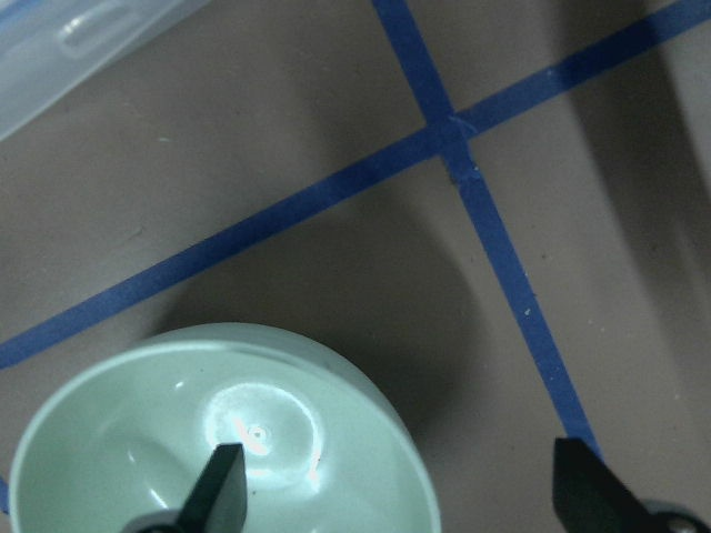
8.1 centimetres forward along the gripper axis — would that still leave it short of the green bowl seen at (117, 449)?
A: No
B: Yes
A
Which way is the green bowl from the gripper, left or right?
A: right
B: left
B
